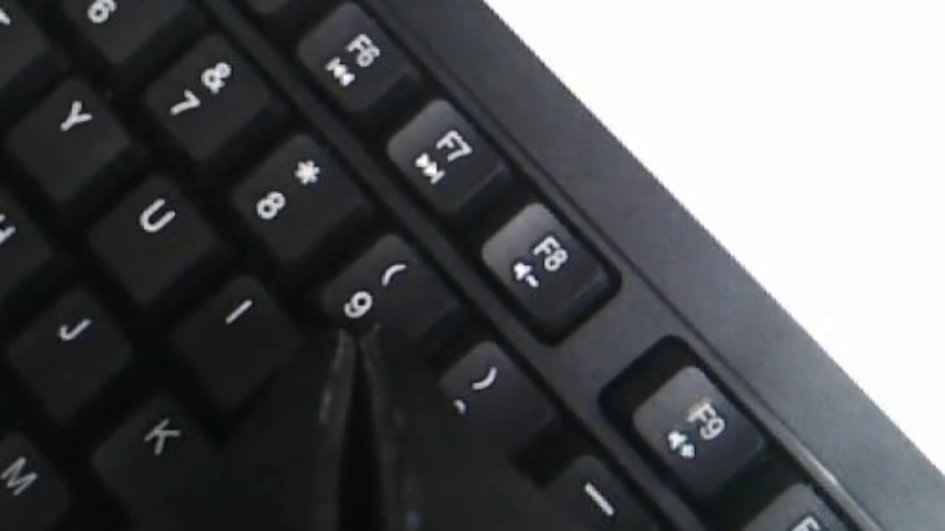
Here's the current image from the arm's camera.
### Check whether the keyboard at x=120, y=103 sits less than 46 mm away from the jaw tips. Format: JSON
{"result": false}

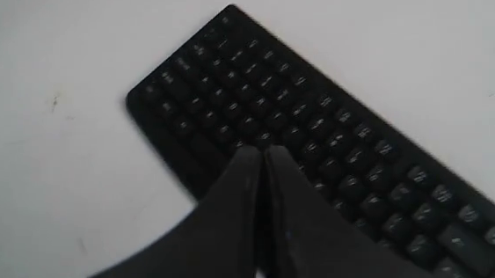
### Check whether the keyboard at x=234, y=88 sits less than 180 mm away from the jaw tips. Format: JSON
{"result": false}

